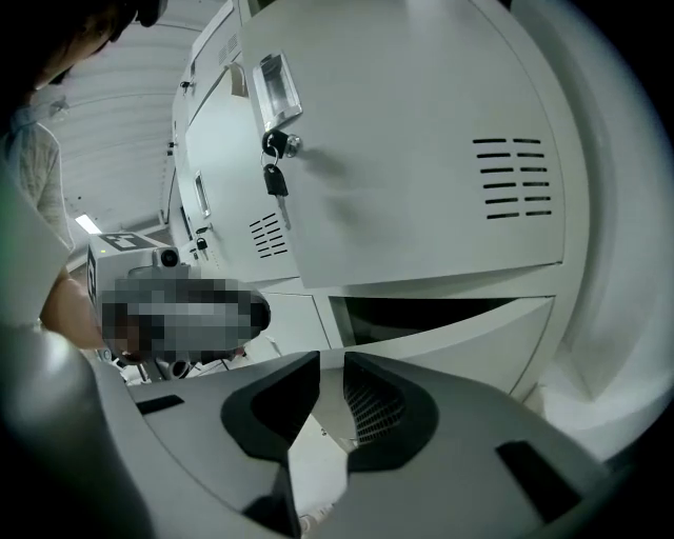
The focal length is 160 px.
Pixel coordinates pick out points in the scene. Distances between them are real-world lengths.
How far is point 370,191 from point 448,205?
0.060 metres

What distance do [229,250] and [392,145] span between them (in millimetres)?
338

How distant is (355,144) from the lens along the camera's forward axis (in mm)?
104

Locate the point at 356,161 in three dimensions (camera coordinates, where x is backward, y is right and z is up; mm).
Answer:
(-109, 18, 87)

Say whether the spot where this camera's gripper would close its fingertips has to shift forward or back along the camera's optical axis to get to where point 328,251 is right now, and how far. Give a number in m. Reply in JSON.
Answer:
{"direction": "forward", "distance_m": 0.043}

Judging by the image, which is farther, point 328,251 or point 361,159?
point 328,251

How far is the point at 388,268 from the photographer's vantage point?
133mm

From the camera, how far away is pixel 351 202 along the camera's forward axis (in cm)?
12.4

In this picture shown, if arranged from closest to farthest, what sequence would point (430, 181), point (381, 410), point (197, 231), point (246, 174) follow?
point (381, 410)
point (430, 181)
point (246, 174)
point (197, 231)

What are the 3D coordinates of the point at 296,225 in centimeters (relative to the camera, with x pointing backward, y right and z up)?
(-15.2, -3.7, 4.6)

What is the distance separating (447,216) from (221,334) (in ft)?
0.567

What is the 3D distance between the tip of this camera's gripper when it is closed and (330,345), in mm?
186

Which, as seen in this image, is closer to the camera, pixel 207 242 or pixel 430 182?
pixel 430 182

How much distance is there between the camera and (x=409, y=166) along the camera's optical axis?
97mm

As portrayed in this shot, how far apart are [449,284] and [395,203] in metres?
0.091

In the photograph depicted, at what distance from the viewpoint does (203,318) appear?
0.075 m

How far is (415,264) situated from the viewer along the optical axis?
122 millimetres

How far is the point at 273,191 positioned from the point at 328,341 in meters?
0.251

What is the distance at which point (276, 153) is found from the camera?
4.22 inches

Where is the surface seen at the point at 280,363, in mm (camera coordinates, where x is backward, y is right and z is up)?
(-83, -31, -54)

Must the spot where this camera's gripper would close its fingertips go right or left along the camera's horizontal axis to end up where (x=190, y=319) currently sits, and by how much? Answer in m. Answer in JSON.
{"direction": "left", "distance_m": 0.079}

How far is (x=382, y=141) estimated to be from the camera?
0.314ft

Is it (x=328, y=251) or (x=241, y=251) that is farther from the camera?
(x=241, y=251)

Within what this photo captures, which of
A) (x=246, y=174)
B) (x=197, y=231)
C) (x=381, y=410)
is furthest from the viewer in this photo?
(x=197, y=231)

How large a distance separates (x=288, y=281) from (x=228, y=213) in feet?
0.582

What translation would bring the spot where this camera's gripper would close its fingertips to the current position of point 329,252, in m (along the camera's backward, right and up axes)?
(-0.043, 0.003, 0.072)

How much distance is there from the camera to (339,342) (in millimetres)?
252
